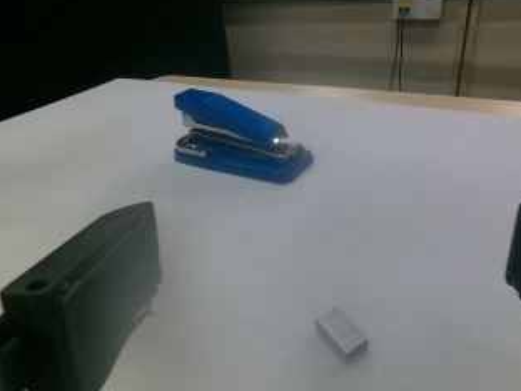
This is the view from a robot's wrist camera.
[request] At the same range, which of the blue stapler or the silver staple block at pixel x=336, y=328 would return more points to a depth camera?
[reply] The blue stapler.
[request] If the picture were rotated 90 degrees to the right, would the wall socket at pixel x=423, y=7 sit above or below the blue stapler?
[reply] Below.
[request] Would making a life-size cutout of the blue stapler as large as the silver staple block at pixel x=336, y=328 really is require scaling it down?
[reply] Yes.
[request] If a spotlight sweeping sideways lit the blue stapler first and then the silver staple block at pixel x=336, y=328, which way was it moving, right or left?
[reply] Right.
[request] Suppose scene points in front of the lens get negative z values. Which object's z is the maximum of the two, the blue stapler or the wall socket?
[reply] The blue stapler.
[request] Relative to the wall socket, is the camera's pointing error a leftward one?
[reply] Yes.
